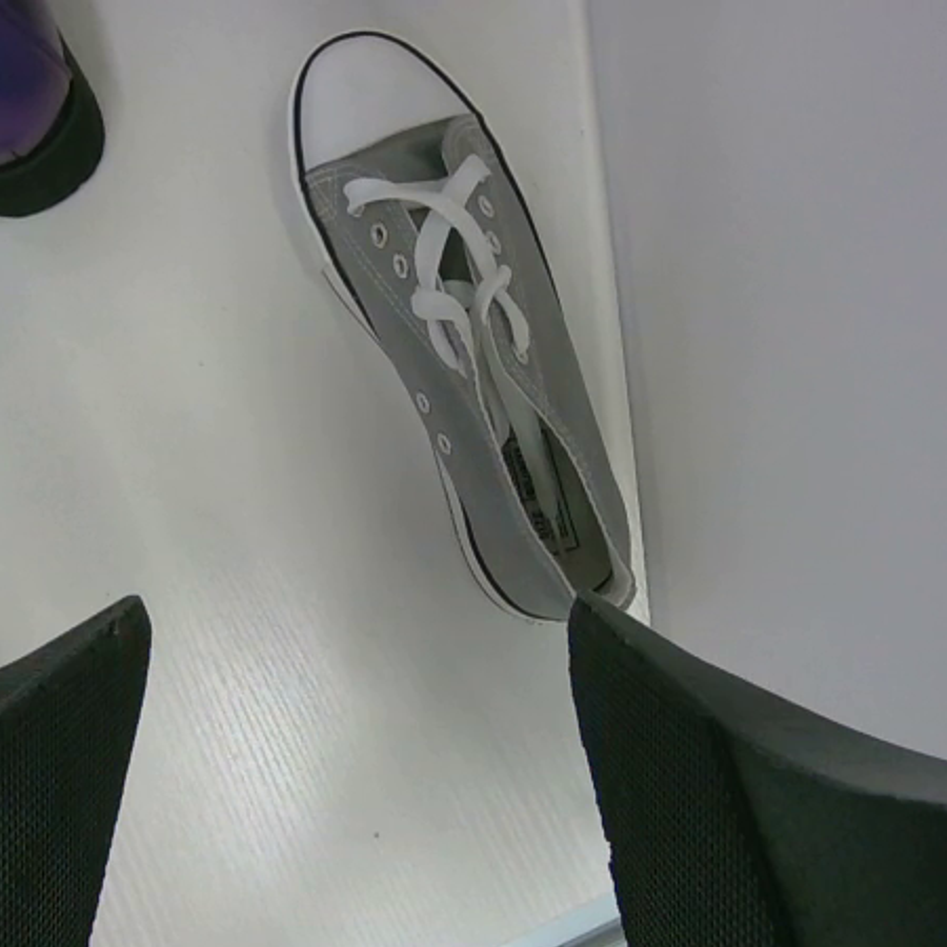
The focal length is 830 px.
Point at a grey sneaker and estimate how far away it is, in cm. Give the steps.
Position in the image: (417, 209)
Opposite edges: (386, 353), (555, 296)
Apparent size = √((555 - 386)² + (353 - 296)²) = 178 px
Actual size ≈ 6.6 cm
Depth = focal length · actual size / apparent size = 830 · 6.6 / 178 = 30.8 cm
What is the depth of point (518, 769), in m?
0.341
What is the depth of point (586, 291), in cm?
35.6
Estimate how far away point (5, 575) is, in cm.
35.1
